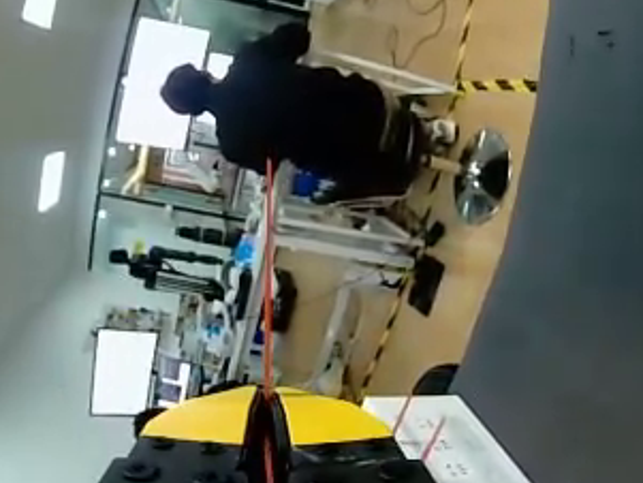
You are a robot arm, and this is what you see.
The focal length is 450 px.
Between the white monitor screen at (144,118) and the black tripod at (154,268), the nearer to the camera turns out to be the white monitor screen.
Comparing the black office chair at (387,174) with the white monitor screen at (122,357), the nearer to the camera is the black office chair.
